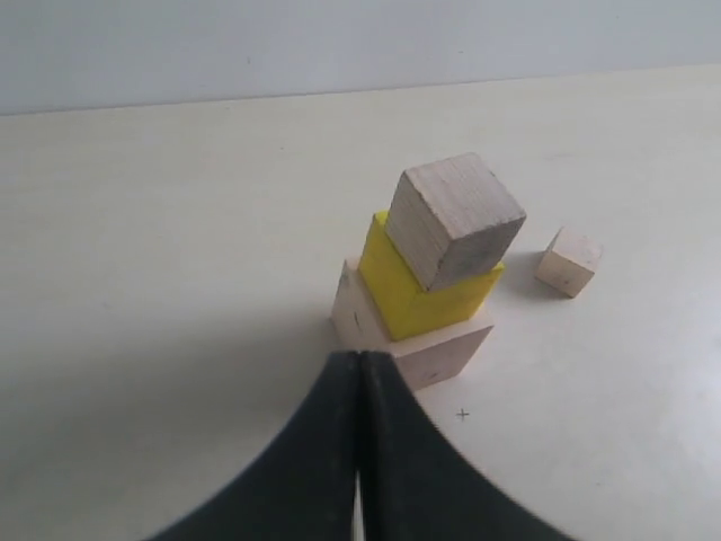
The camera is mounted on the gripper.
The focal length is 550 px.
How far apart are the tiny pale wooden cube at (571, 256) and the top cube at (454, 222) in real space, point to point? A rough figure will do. about 25 cm
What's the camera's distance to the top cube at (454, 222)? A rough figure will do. about 28 cm
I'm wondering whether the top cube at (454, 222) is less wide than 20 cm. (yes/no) yes
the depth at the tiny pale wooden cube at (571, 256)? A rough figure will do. about 48 cm
